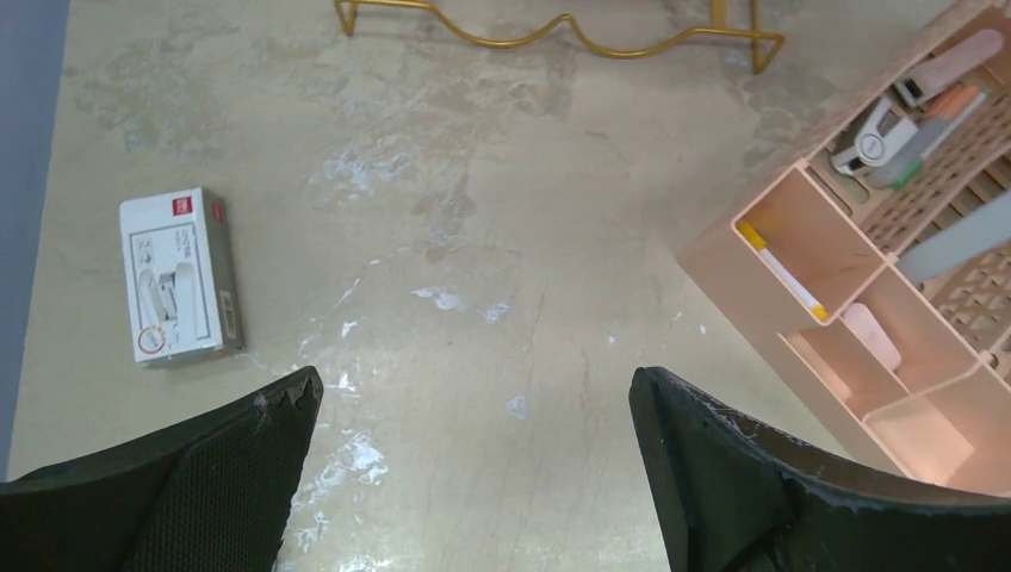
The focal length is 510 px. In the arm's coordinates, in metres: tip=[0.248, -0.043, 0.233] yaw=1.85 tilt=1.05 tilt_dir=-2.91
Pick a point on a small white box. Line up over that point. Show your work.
Small white box: pixel (177, 247)
Going straight down, the gripper lands at: (476, 393)
Error right in the image ≈ -0.197 m
Error up in the image ≈ 0.091 m
Image right, in the arm's axes = (cos(yaw), sin(yaw)) = (cos(1.85), sin(1.85)) = (-0.276, 0.961)
Image up, in the arm's axes = (-sin(yaw), cos(yaw)) = (-0.961, -0.276)
Move = error right × image right + error up × image up = -0.197 × (-0.276, 0.961) + 0.091 × (-0.961, -0.276) = (-0.033, -0.214) m
Goal = tip + move = (0.248, -0.043) + (-0.033, -0.214) = (0.215, -0.257) m
Distance to move = √((-0.033)² + (-0.214)²) = 0.217 m
Lined up already (within 0.02 m)? 0.217 ≥ 0.02, so no
